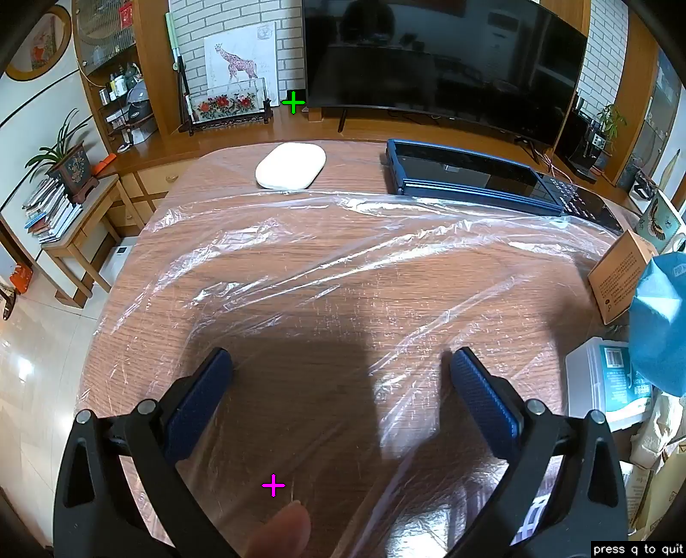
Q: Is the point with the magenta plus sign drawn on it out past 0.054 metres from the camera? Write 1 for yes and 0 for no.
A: 1
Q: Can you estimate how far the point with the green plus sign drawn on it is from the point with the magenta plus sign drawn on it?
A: around 1.498 metres
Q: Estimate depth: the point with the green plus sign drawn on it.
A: around 1.148 metres
